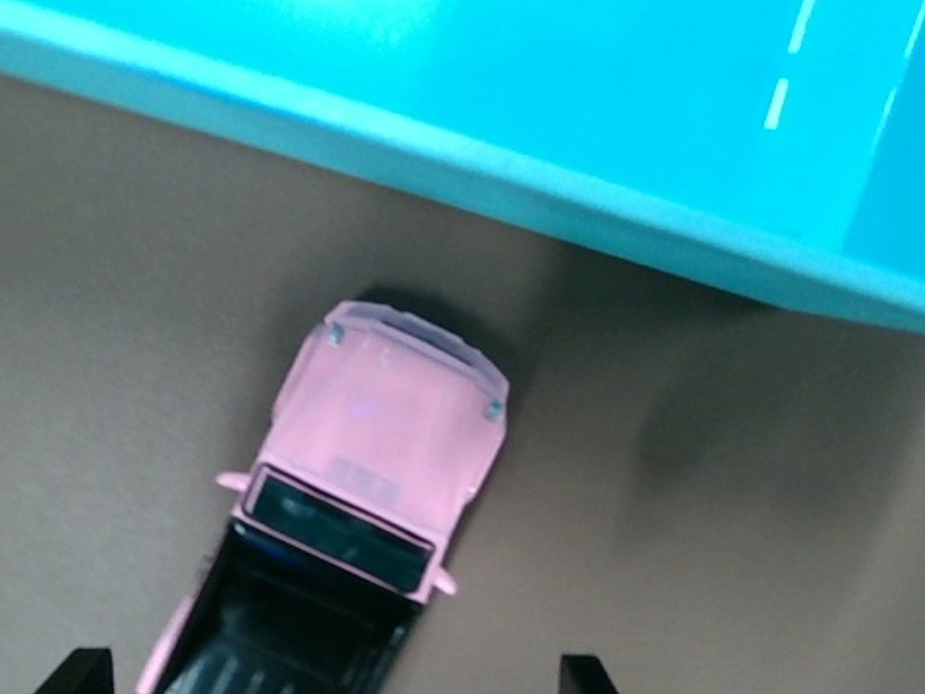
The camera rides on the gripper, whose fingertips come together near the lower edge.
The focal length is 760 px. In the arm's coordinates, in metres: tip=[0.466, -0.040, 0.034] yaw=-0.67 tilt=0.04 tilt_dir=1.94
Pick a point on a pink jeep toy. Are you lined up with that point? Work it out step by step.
Pink jeep toy: pixel (330, 596)
Where the gripper would land: (342, 669)
Offset right in the picture ≈ -0.002 m
Offset up in the picture ≈ 0.017 m
Picture right, in the arm's axes = (cos(yaw), sin(yaw)) = (cos(-0.67), sin(-0.67)) = (0.784, -0.621)
Picture up, in the arm's axes = (-sin(yaw), cos(yaw)) = (0.621, 0.784)
Move = offset right * picture right + offset up * picture up = -0.002 * (0.784, -0.621) + 0.017 * (0.621, 0.784) = (0.009, 0.015) m
Goal = tip + move = (0.466, -0.040) + (0.009, 0.015) = (0.475, -0.025) m
Distance to move = sqrt(0.009^2 + 0.015^2) = 0.017 m
Lined up (within 0.02 m)? 0.017 < 0.02, so yes
